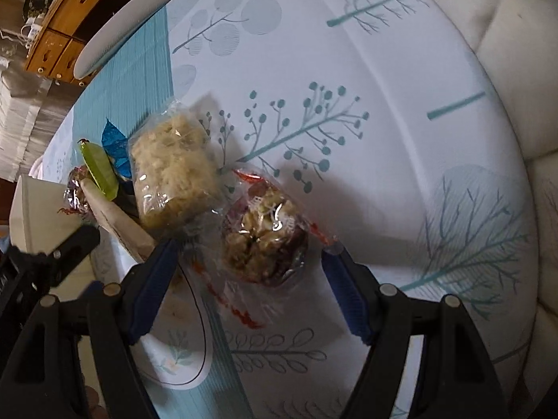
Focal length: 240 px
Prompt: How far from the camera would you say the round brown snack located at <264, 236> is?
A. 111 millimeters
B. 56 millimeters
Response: A

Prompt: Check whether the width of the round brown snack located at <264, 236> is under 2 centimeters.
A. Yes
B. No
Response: B

